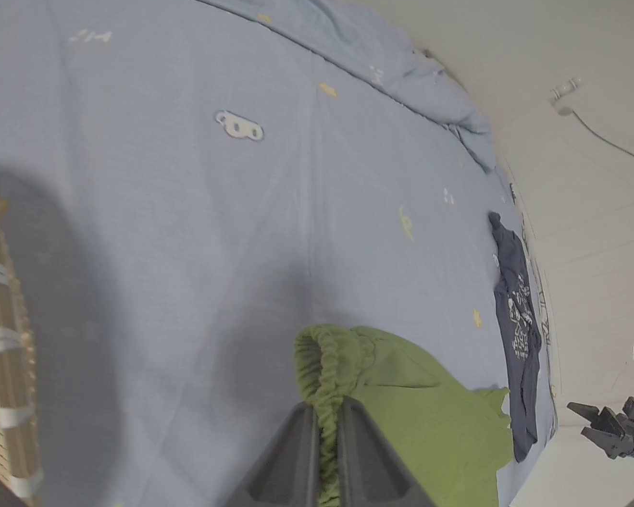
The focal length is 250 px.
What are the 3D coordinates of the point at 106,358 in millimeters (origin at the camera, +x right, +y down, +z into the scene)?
(-131, 61, 117)

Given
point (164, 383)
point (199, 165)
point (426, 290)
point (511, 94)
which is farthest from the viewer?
point (511, 94)

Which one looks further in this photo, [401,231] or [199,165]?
[401,231]

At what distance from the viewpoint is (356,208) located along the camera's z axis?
28.6 cm

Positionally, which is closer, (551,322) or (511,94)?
(551,322)

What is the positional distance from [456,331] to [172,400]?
360 millimetres

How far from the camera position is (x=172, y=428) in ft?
0.401

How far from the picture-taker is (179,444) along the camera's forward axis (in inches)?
4.72

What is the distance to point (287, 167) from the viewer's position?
0.249m

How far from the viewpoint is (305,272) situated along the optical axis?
0.715ft

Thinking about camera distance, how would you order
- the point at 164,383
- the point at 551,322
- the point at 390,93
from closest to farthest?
the point at 164,383
the point at 390,93
the point at 551,322

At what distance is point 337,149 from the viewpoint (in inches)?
12.04

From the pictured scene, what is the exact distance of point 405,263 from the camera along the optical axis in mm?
303

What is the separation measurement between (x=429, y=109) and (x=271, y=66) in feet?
1.432

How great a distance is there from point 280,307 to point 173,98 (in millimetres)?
225

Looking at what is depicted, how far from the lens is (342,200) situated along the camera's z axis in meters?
0.277

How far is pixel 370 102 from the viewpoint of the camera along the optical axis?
0.413m

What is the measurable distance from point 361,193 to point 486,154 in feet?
2.288

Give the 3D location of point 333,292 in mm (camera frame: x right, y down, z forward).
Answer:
(15, 36, 227)

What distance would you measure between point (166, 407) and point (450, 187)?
0.577 metres

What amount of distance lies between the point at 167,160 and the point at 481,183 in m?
0.802

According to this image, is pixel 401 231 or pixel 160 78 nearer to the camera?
pixel 160 78

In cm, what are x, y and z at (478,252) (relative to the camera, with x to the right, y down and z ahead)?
(34.2, -0.8, 46.8)
